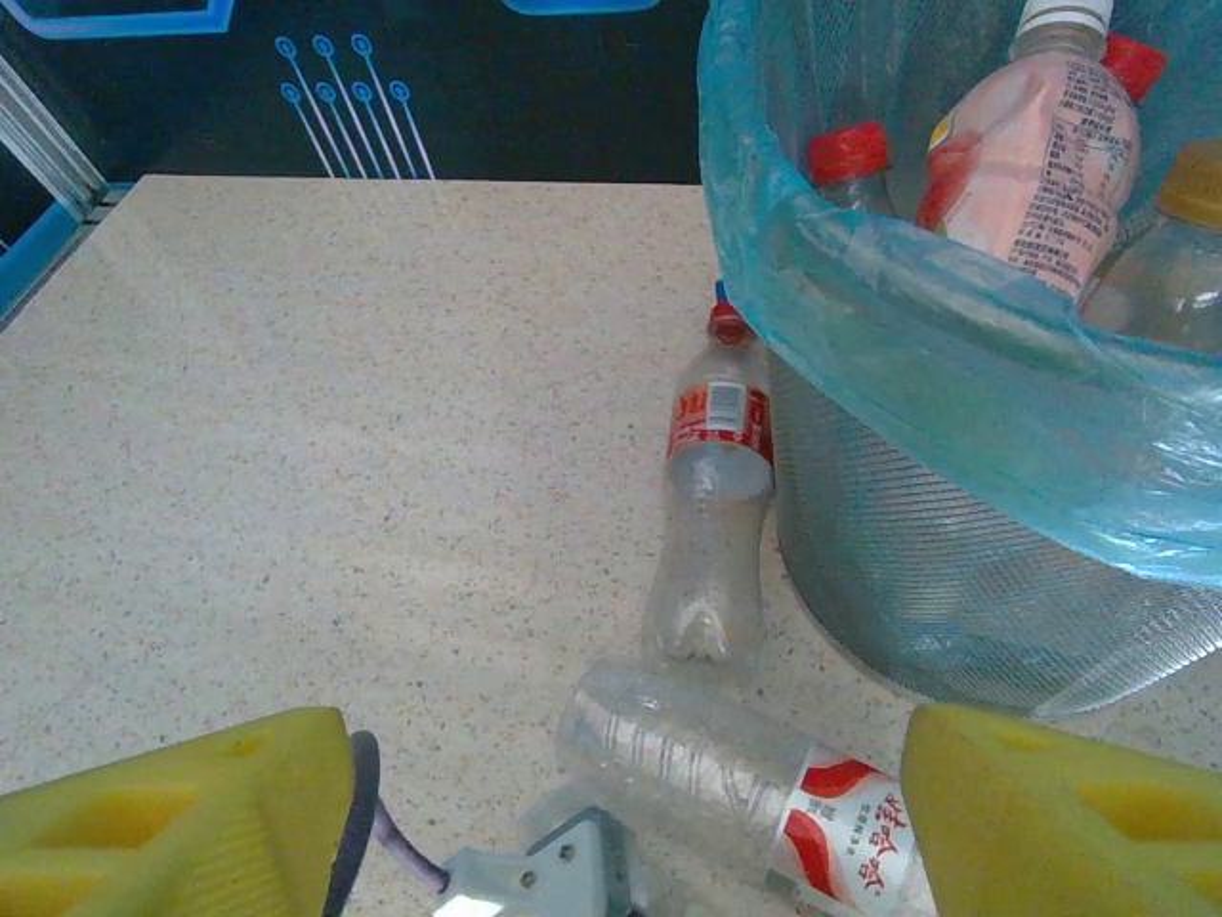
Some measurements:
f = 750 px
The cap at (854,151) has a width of nineteen millimetres.
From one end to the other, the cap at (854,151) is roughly twenty-nine millimetres.
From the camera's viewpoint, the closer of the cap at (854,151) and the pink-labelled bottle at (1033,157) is the pink-labelled bottle.
